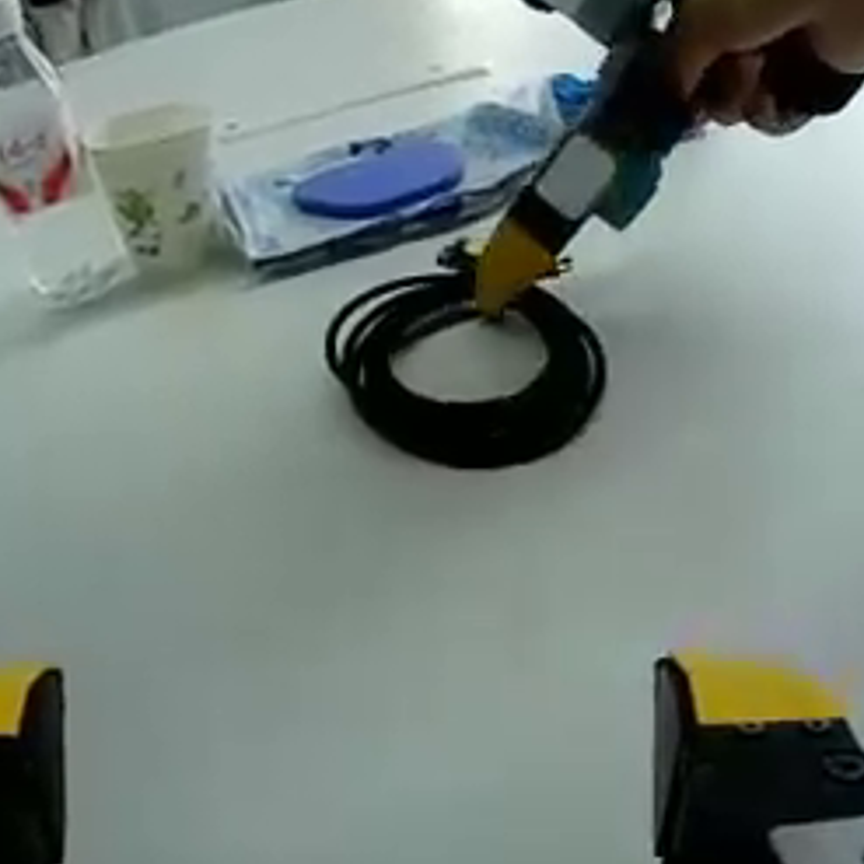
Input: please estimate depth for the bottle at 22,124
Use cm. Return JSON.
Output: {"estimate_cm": 33.6}
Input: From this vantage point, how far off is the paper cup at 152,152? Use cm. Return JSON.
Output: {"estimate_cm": 36.0}
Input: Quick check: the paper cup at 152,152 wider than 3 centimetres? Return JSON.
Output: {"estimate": true}
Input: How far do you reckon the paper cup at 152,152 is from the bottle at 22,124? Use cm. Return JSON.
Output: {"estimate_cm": 7.0}
